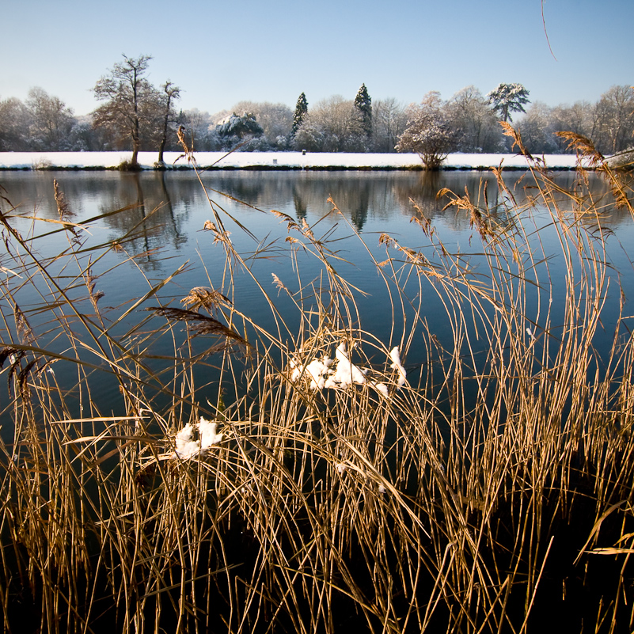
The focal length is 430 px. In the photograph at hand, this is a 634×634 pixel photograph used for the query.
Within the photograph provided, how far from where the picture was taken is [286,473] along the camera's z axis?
1068 mm

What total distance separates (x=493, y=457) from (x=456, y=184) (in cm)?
1744

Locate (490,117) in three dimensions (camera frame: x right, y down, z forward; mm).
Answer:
(15002, -17263, 36812)

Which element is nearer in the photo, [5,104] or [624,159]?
[624,159]

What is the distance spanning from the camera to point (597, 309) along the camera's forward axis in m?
1.76

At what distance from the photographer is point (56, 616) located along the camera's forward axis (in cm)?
116

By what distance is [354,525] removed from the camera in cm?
184

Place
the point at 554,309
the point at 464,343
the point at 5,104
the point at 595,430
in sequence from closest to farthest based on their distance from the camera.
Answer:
the point at 595,430 < the point at 464,343 < the point at 554,309 < the point at 5,104

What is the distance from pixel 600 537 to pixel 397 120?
4479 cm

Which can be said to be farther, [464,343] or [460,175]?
[460,175]

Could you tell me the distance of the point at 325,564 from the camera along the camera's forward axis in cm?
114

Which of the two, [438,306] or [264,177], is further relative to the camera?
[264,177]

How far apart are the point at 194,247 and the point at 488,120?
37.6 metres

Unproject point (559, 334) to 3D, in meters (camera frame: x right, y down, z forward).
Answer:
(2.35, 0.17, 4.13)

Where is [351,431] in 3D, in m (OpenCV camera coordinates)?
(0.14, 0.47, 1.74)

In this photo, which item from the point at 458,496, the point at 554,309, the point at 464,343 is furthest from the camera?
the point at 554,309

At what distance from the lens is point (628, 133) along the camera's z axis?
30.7m

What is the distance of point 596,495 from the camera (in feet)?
6.28

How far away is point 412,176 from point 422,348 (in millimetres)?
19480

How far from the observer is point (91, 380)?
3.35 meters

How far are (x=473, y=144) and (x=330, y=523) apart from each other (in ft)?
135

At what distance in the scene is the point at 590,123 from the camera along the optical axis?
36562 millimetres

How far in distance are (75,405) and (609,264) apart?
9.99 feet
